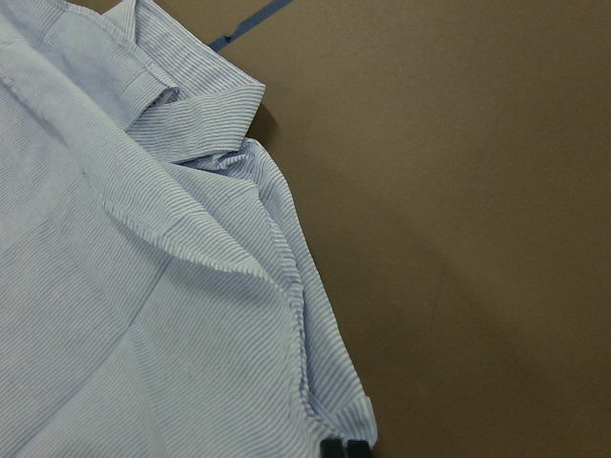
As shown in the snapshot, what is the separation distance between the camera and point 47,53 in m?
0.32

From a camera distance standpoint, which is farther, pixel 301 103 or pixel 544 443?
pixel 301 103

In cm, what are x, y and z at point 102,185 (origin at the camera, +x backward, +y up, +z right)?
(-26.9, 2.6, -12.4)

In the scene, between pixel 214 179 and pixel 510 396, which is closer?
pixel 510 396

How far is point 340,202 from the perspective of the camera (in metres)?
0.27

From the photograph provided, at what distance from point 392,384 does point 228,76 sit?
8.51 inches

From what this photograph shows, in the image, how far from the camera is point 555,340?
0.733 feet

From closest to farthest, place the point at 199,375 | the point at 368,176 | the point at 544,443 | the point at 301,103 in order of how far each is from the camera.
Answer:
1. the point at 544,443
2. the point at 199,375
3. the point at 368,176
4. the point at 301,103

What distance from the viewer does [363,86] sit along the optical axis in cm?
28.5

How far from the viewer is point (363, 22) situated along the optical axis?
29.7cm

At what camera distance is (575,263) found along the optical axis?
0.751 feet

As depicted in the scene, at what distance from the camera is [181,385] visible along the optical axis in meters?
0.25

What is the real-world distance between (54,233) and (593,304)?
1.057 feet

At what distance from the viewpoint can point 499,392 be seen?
0.737 feet

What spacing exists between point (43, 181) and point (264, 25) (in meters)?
0.19

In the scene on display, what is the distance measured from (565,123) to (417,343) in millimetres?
148

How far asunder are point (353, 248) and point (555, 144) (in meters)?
0.13

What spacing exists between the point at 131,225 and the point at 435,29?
0.22 m

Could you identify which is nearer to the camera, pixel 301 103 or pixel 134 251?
pixel 134 251

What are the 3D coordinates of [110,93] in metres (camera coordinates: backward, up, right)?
(-0.305, 0.093, -0.136)

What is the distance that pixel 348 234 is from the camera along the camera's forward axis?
26.5cm

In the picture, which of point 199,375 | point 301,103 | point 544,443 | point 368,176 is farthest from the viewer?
point 301,103

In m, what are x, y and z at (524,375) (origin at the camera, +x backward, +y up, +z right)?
(-0.223, -0.075, 0.110)
